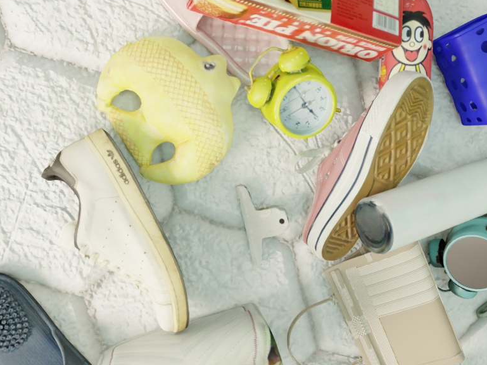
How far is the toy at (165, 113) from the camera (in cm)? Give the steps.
Edges: (166, 36), (166, 184)
True size parallel to the image plane ≈ 16.5 cm
Size in pixels = 184 − 36 = 148 px
Focal length ≈ 580 px
Depth = focal length × true size ÷ size in pixels = 580 × 16.5 ÷ 148 = 64.7 cm
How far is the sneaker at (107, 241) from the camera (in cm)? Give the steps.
Edges: (75, 142), (175, 332)
True size parallel to the image plane ≈ 23.6 cm
Size in pixels = √((175 − 75)² + (332 − 142)²) = 215 px
Depth = focal length × true size ÷ size in pixels = 580 × 23.6 ÷ 215 = 63.7 cm
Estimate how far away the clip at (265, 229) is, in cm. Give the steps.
Edges: (241, 184), (259, 263)
True size parallel to the image plane ≈ 9.7 cm
Size in pixels = √((259 − 241)² + (263 − 184)²) = 81 px
Depth = focal length × true size ÷ size in pixels = 580 × 9.7 ÷ 81 = 69.5 cm
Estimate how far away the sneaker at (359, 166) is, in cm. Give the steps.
Edges: (429, 80), (307, 244)
True size parallel to the image plane ≈ 24.0 cm
Size in pixels = √((429 − 307)² + (244 − 80)²) = 204 px
Depth = focal length × true size ÷ size in pixels = 580 × 24.0 ÷ 204 = 68.2 cm
